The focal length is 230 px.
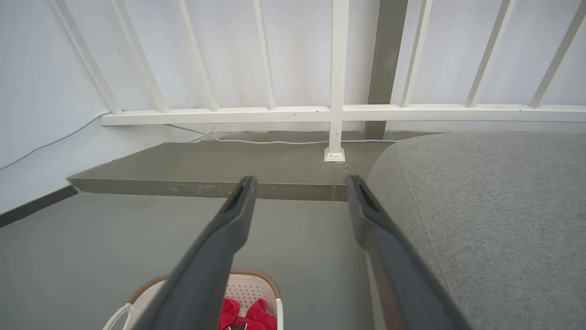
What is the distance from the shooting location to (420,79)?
80.0cm

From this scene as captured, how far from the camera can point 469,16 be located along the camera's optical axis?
666 mm

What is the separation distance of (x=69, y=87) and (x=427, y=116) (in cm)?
116.1

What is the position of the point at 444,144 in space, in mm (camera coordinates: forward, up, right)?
(372, 31, 255)

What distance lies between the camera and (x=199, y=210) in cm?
75.4

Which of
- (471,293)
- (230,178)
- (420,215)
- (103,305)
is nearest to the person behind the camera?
(471,293)

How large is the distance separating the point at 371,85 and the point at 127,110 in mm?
938

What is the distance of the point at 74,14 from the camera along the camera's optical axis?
2.081 ft

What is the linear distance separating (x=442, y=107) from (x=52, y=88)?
4.059ft

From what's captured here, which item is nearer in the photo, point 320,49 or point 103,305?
point 103,305

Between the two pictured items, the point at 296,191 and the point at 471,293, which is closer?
the point at 471,293

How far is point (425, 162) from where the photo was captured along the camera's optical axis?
0.352 m

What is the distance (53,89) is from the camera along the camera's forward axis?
69.2cm

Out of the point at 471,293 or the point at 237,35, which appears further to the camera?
the point at 237,35

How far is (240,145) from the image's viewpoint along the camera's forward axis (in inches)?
36.73

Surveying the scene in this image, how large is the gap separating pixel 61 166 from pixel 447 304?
117.6cm

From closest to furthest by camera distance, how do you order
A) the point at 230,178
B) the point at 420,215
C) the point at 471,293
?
the point at 471,293 < the point at 420,215 < the point at 230,178

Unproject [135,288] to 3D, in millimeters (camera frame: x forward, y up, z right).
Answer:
(552, -318, -401)

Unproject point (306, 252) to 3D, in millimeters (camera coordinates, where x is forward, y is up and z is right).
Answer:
(600, -240, 37)

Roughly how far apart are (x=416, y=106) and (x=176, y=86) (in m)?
0.913

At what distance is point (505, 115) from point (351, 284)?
2.163ft

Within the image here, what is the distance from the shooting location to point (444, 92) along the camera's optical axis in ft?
2.676

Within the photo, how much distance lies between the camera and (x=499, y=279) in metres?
0.199
